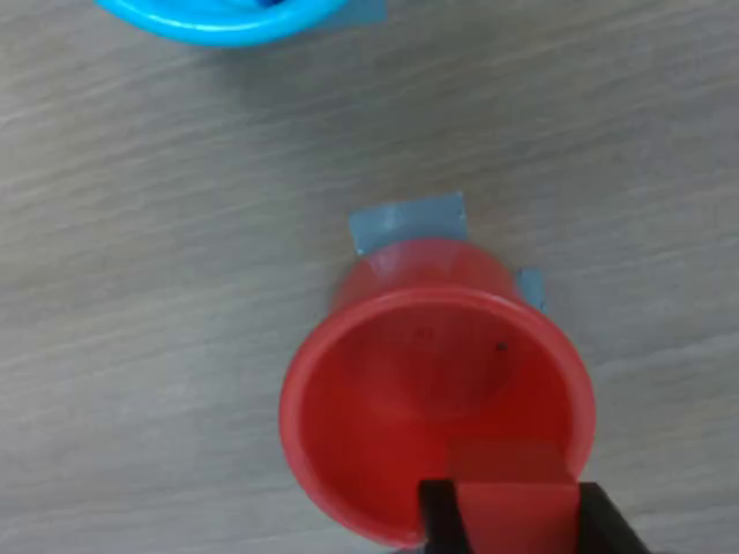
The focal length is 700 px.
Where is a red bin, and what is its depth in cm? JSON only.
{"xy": [434, 404], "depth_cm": 28.5}
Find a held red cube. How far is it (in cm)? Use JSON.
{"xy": [515, 489], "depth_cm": 14.2}
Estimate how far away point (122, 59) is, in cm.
25.1
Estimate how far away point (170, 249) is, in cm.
27.7
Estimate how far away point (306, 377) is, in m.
0.209
